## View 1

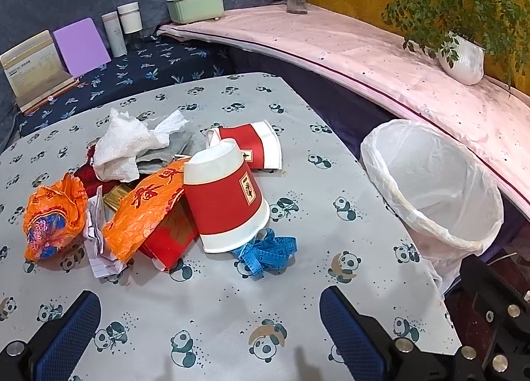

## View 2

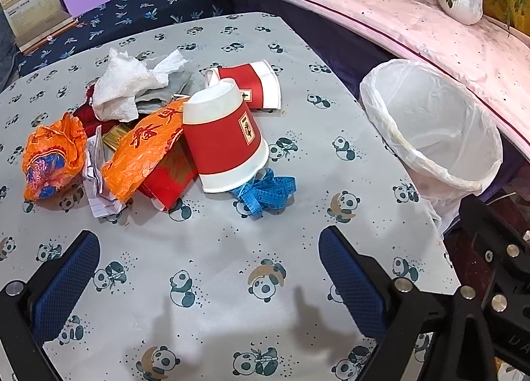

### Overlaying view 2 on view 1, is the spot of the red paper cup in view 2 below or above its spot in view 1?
above

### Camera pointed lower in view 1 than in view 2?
no

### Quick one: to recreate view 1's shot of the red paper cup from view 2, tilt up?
yes

